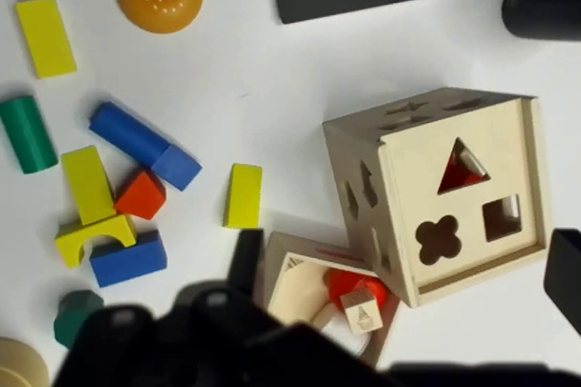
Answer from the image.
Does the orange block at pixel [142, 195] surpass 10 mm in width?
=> Yes.
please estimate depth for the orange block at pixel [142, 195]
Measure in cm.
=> 45.5 cm, roughly.
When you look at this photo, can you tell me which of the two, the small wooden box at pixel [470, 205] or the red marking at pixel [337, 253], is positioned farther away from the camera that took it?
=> Looks like the red marking.
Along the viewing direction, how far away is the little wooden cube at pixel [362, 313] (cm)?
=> Somewhere near 49.8 cm.
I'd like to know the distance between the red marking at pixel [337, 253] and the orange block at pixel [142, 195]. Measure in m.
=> My estimate is 0.195 m.
